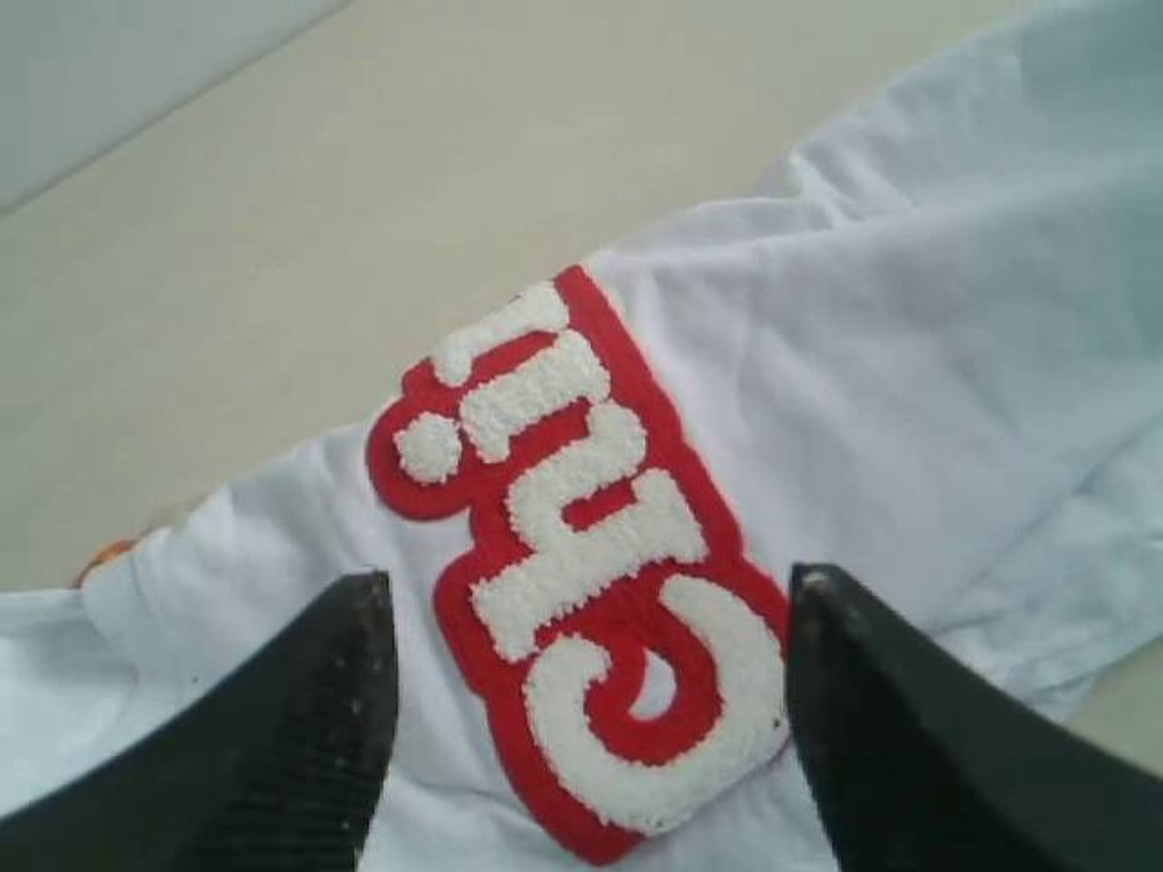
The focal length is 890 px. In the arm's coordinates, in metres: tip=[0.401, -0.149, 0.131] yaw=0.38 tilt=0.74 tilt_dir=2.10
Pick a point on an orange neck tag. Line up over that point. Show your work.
Orange neck tag: at (104, 553)
Where the gripper would land: (652, 695)
Gap right in the picture ≈ -0.195 m
Gap up in the picture ≈ 0.051 m
Picture right, in the arm's axes = (cos(yaw), sin(yaw)) = (cos(0.38), sin(0.38)) = (0.929, 0.371)
Picture up, in the arm's axes = (-sin(yaw), cos(yaw)) = (-0.371, 0.929)
Move = gap right × picture right + gap up × picture up = -0.195 × (0.929, 0.371) + 0.051 × (-0.371, 0.929) = (-0.200, -0.025) m
Target = tip + move = (0.401, -0.149) + (-0.200, -0.025) = (0.201, -0.174) m
Distance to move = √((-0.200)² + (-0.025)²) = 0.202 m
Lined up already (within 0.02 m)? 0.202 ≥ 0.02, so no
